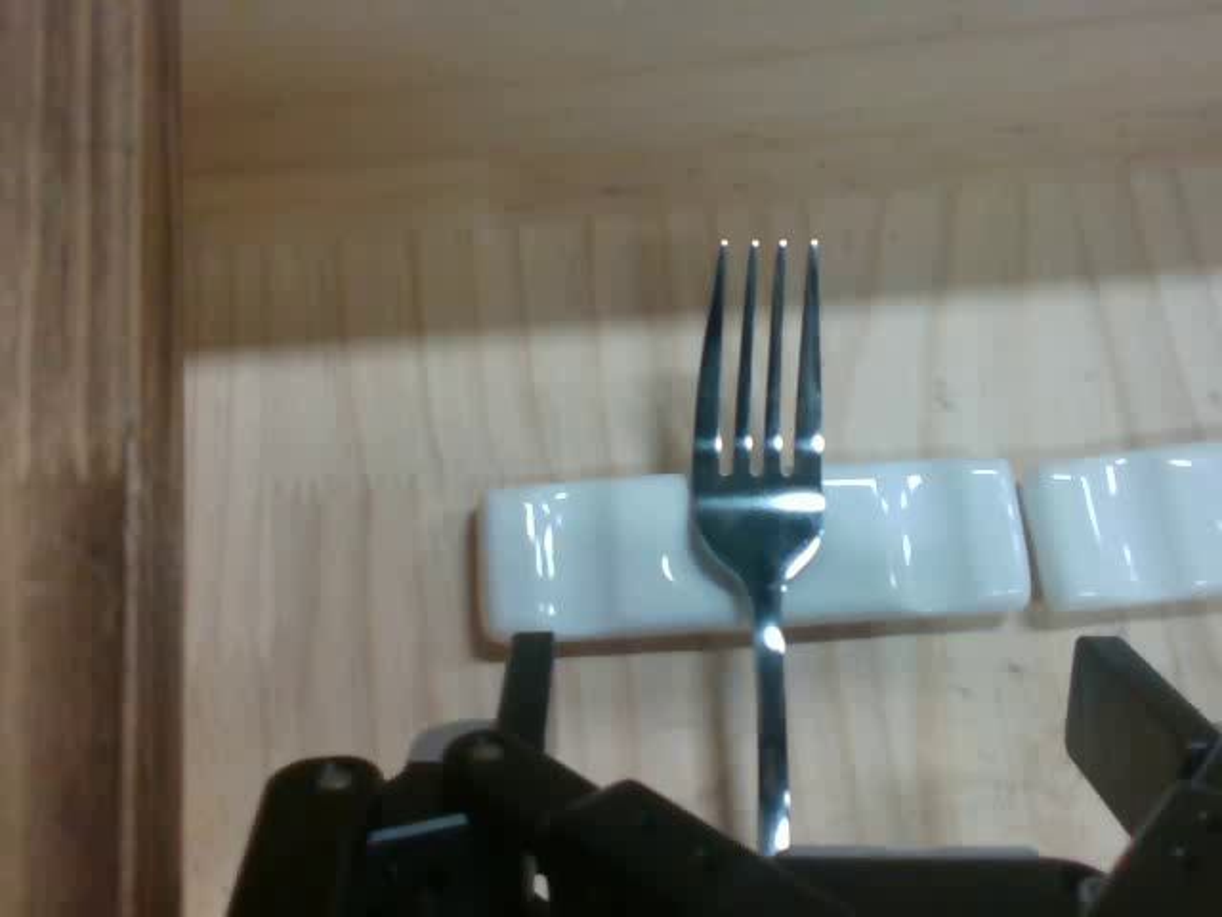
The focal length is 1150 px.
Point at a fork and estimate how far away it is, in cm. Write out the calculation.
Position in the image: (757, 520)
Edge pixels: (707, 548), (818, 548)
Apparent span = 818 - 707 = 111 px
Actual span ≈ 2.3 cm
Distance from the camera = focal length × actual span / apparent span = 1150 × 2.3 / 111 = 23.8 cm
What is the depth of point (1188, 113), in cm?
26.0
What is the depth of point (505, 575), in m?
0.241
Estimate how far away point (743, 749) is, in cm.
24.2
